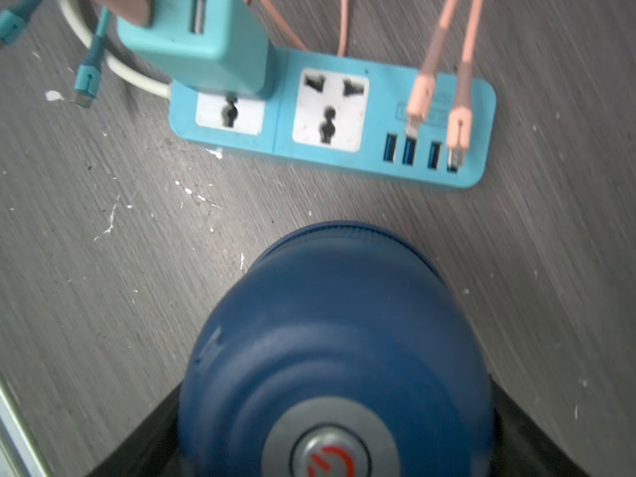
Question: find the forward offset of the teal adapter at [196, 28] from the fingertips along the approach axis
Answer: 5.0cm

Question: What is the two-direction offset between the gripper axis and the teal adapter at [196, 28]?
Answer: 5.3cm to the left; 9.9cm up

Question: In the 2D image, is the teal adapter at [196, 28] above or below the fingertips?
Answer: above

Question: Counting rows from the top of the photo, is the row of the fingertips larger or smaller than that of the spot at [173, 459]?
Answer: smaller

